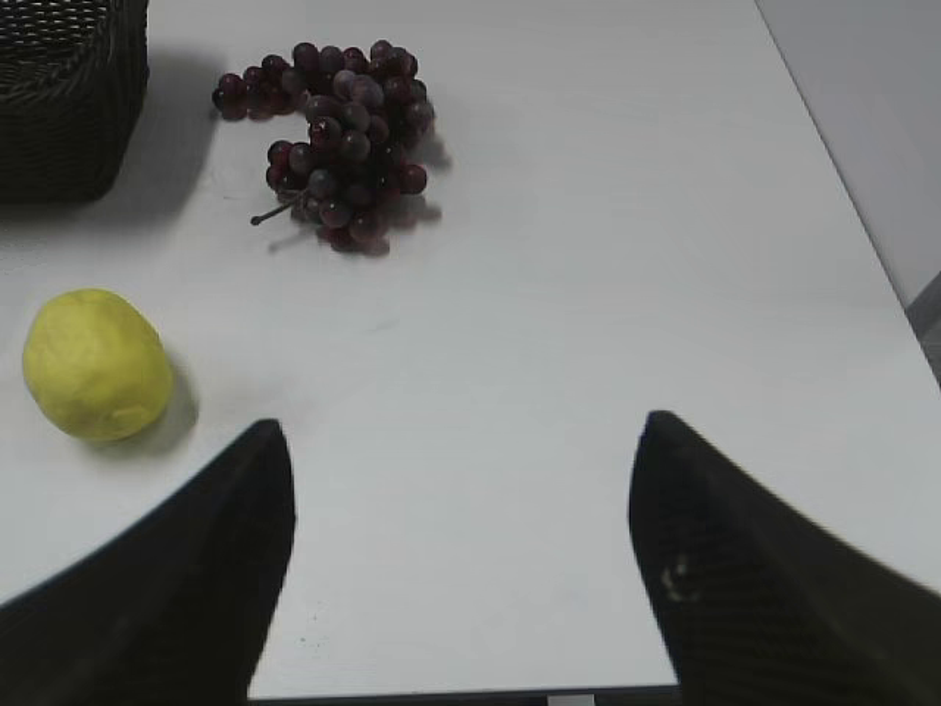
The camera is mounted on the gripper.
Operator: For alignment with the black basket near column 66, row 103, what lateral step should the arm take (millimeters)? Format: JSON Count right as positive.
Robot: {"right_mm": -205}
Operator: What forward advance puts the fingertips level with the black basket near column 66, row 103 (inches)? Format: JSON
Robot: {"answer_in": 12.0}
